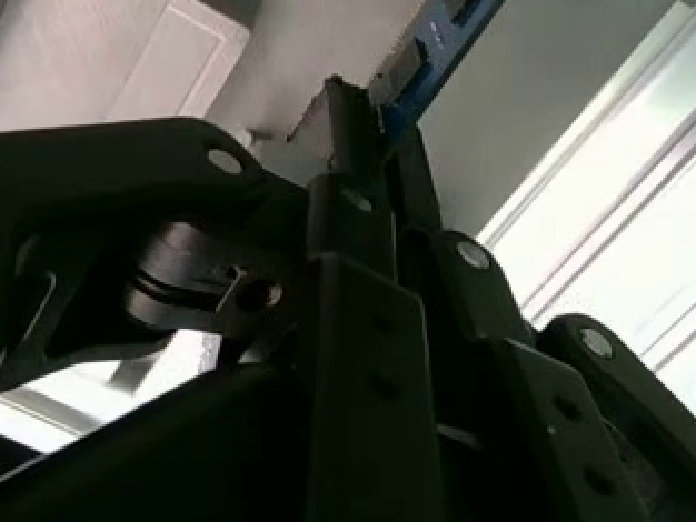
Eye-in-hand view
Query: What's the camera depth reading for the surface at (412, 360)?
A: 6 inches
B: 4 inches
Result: B
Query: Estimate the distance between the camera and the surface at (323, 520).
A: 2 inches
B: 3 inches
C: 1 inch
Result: B
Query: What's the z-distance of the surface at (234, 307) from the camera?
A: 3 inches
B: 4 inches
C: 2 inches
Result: B
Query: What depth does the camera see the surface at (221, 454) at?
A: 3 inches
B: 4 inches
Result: A
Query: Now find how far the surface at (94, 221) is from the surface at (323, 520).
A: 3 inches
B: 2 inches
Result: B
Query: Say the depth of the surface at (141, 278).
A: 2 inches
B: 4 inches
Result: B
